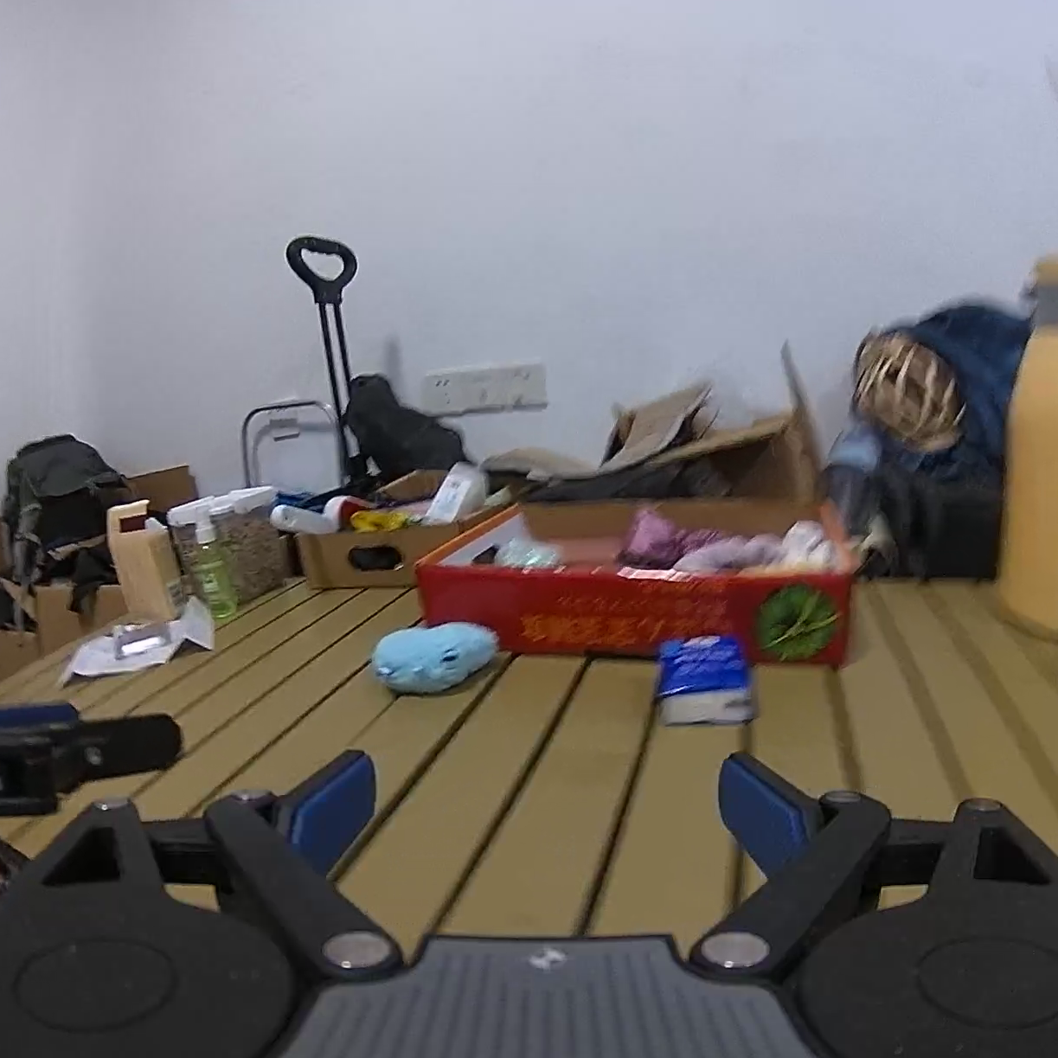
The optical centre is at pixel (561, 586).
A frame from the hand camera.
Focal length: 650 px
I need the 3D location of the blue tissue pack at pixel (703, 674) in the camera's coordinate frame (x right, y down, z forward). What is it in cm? [9.2, 3.8, 38.0]
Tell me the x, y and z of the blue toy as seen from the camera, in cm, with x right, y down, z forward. [-8.5, 3.2, 43.0]
